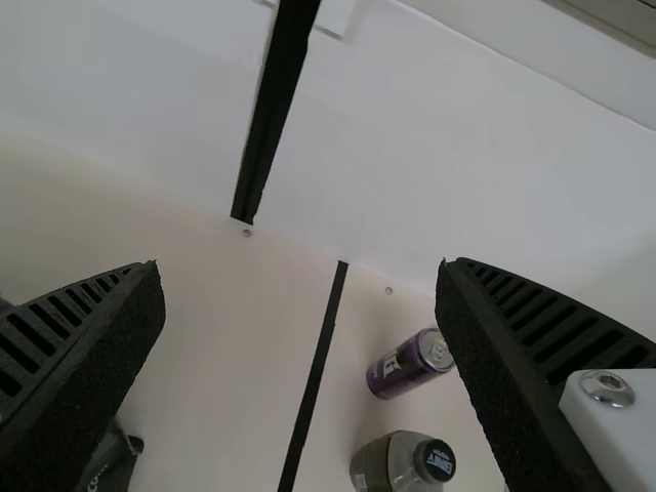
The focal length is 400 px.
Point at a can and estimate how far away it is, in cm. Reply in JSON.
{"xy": [422, 358], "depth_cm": 46.9}
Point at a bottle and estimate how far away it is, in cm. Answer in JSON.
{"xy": [406, 460], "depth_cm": 40.9}
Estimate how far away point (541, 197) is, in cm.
49.3
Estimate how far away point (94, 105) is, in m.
0.54
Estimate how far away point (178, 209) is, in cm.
63.8
